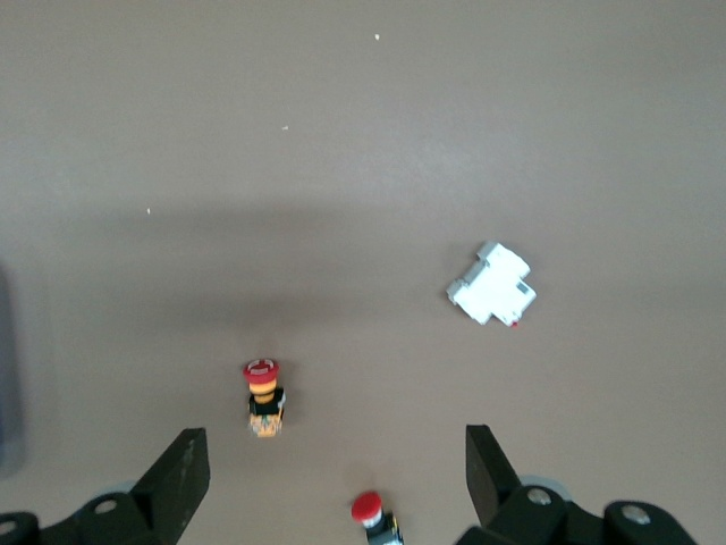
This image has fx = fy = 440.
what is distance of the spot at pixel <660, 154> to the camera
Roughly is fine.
18 in
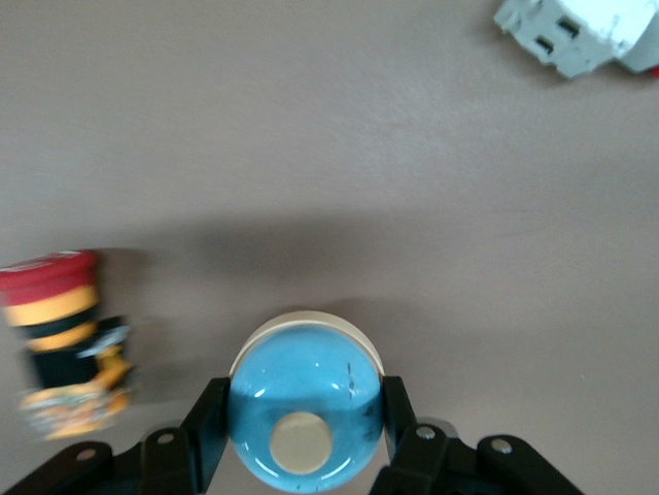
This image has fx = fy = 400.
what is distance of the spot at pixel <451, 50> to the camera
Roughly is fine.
7 in
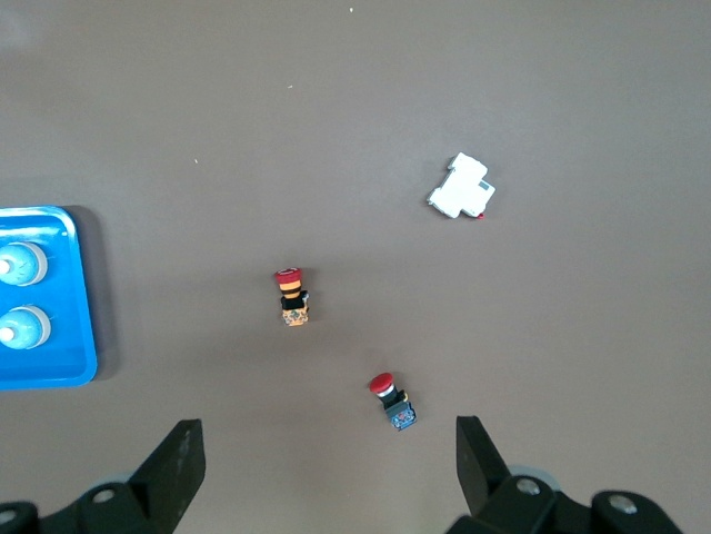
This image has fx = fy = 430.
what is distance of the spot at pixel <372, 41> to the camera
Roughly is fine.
23 in
